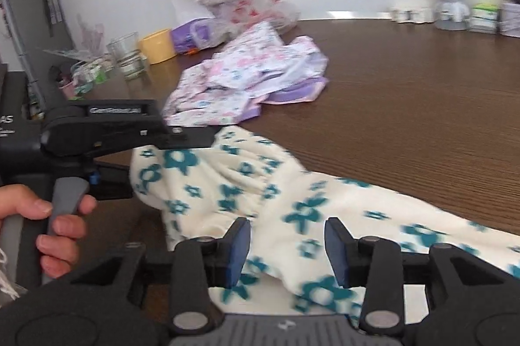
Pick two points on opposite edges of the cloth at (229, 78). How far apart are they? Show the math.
Real size ~ 24.8 cm
Edge pixels: (170, 96), (320, 51)
Size in the image = sqrt((320 - 170)**2 + (96 - 51)**2) = 157 px
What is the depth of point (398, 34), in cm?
58.3
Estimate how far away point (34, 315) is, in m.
0.045
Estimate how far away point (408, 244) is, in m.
0.175
